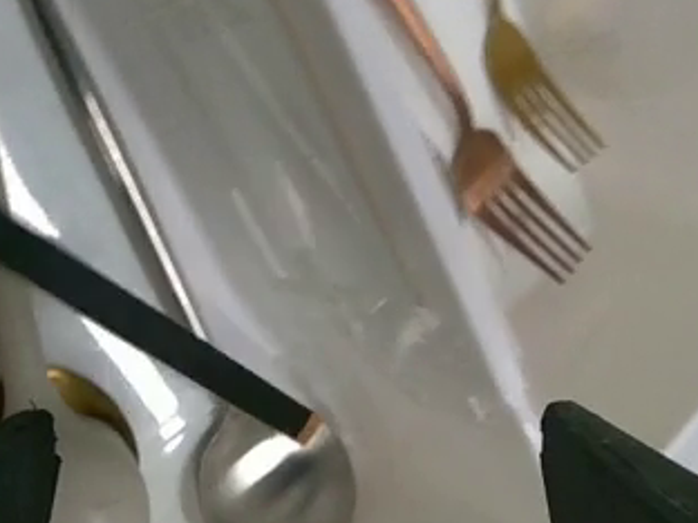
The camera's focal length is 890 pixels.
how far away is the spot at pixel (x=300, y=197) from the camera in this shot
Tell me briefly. The depth of the spot at pixel (x=300, y=197) is 8.5in.
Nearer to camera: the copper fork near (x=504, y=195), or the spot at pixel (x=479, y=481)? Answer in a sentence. Of the copper fork near (x=504, y=195) and the spot at pixel (x=479, y=481), the one in front from the camera's view is the spot at pixel (x=479, y=481).
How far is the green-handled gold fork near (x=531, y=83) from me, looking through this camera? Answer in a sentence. The range from the camera to the green-handled gold fork near (x=531, y=83) is 12.7in.
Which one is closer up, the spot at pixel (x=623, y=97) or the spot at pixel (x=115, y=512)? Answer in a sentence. Between the spot at pixel (x=623, y=97) and the spot at pixel (x=115, y=512), the lens is nearest to the spot at pixel (x=115, y=512).
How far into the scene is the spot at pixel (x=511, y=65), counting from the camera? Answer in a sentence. From where the picture was taken, the spot at pixel (x=511, y=65) is about 12.4in away.
